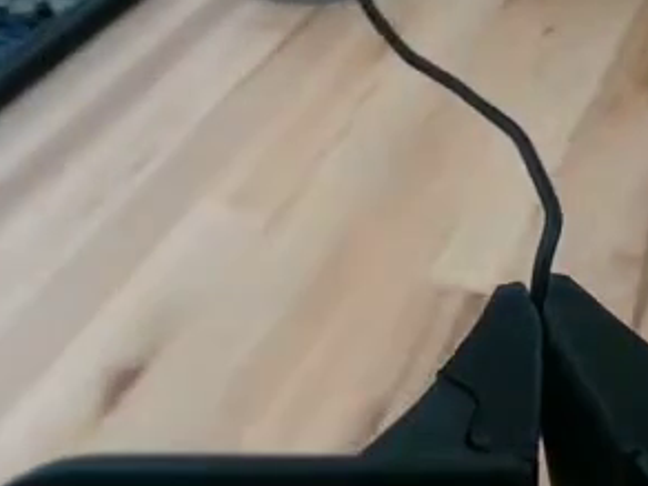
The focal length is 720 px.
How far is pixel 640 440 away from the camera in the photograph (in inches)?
2.28

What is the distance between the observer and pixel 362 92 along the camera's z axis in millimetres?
450

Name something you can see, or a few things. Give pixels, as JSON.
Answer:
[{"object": "thin black cord", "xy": [444, 83]}]

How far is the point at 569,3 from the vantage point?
463 mm

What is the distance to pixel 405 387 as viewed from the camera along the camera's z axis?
320mm

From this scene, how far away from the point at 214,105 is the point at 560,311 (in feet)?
1.338

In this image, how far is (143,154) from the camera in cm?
45.8

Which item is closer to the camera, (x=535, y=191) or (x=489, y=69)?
(x=535, y=191)

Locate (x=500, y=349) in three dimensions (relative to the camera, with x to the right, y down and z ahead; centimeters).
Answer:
(2.0, 1.2, 7.8)

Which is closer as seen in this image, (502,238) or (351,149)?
(502,238)

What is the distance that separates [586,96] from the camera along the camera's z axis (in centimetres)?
40.5

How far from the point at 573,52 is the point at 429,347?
226mm

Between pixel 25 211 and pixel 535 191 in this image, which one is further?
pixel 25 211

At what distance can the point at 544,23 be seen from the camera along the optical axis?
45.5cm

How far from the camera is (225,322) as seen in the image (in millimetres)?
365

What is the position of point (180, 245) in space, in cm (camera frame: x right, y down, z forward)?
(-7.3, 0.0, 40.4)

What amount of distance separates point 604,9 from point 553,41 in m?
0.048

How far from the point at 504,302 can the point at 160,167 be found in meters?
0.376
